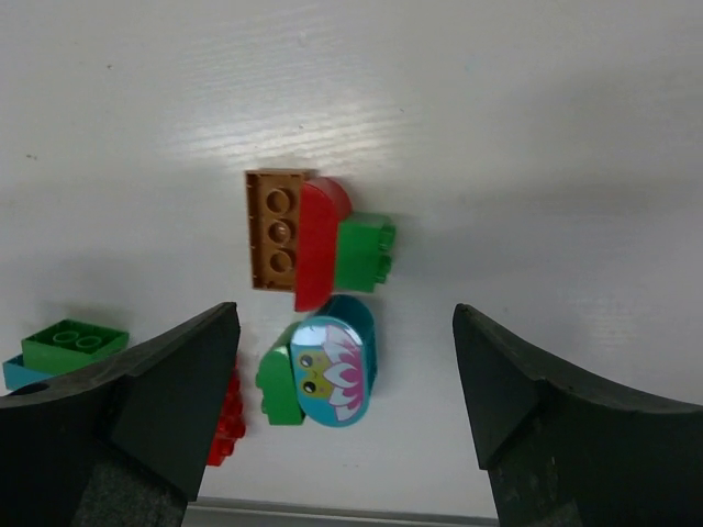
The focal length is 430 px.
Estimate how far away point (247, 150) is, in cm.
22.6
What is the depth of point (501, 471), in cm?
9.8
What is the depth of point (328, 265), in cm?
20.1
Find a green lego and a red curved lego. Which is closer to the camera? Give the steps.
Green lego: pixel (71, 345), depth ≈ 25.8 cm
Red curved lego: pixel (325, 203), depth ≈ 19.4 cm
Depths: 19.4 < 25.8
Closer to the camera: red curved lego
